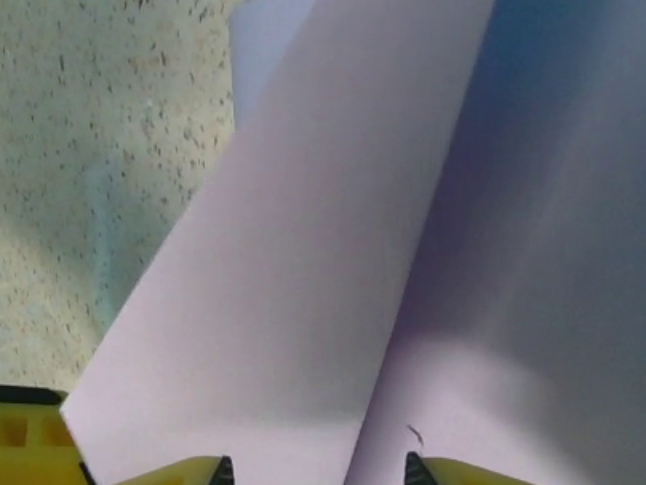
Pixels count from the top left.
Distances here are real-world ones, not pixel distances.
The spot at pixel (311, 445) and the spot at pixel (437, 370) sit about 1.1 inches from each other.
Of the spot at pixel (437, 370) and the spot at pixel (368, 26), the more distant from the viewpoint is the spot at pixel (437, 370).
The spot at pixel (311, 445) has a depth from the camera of 4.5 inches.
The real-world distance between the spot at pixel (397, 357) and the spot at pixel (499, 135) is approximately 1.8 inches.
